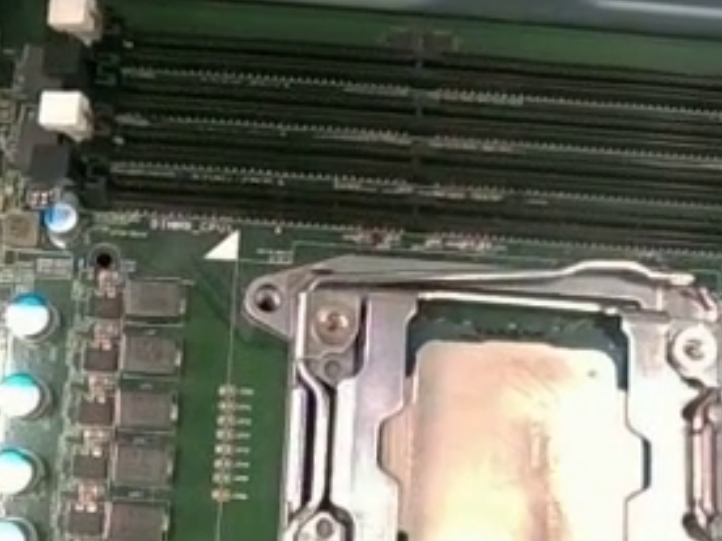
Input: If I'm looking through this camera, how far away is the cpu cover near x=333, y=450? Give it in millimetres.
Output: Somewhere near 191 mm.
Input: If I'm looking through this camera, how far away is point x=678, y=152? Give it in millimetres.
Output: Somewhere near 217 mm.
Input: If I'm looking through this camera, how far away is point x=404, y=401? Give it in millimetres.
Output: Somewhere near 194 mm.
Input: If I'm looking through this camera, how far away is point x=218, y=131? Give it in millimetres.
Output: Somewhere near 205 mm.
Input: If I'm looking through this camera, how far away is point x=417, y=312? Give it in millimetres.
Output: Somewhere near 202 mm.
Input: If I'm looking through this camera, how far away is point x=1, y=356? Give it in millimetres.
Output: Somewhere near 192 mm.
